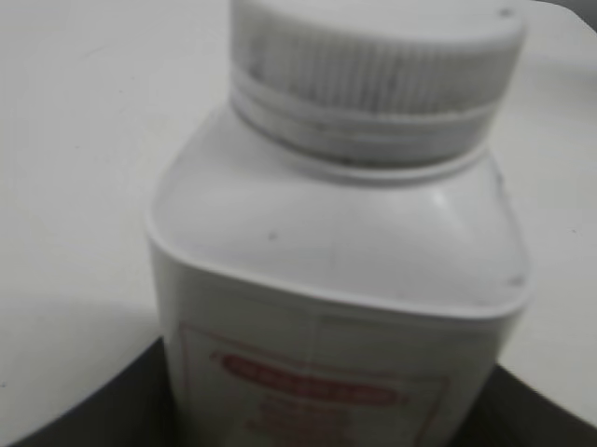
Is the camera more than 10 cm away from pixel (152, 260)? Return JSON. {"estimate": true}
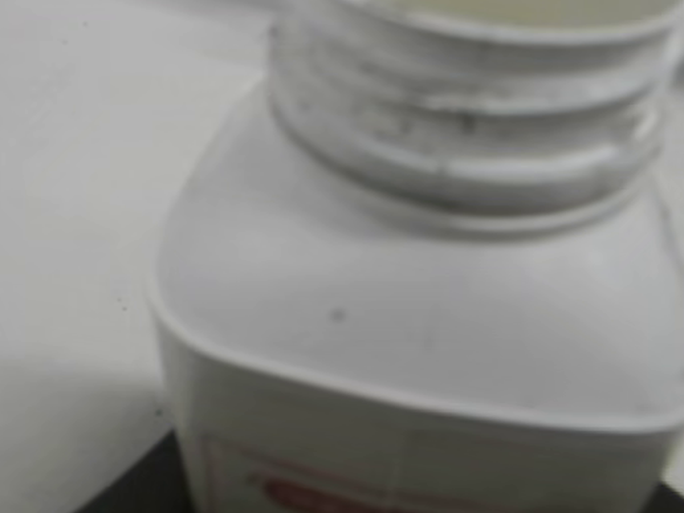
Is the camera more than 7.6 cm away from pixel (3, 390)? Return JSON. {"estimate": true}
